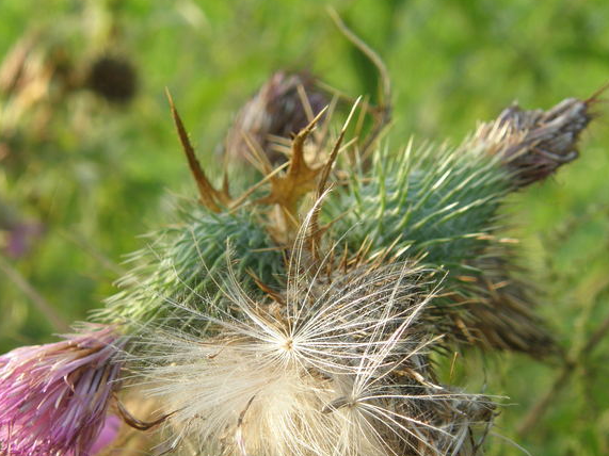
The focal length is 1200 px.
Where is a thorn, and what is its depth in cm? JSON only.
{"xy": [195, 166], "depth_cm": 17.8}
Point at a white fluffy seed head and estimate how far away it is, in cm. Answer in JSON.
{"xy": [323, 387], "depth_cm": 17.1}
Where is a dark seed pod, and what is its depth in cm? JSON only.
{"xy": [112, 78], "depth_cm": 37.4}
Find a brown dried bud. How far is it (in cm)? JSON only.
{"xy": [534, 139], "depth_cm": 19.4}
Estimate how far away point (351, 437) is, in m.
0.169
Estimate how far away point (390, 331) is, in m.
0.172
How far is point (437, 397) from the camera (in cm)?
16.4
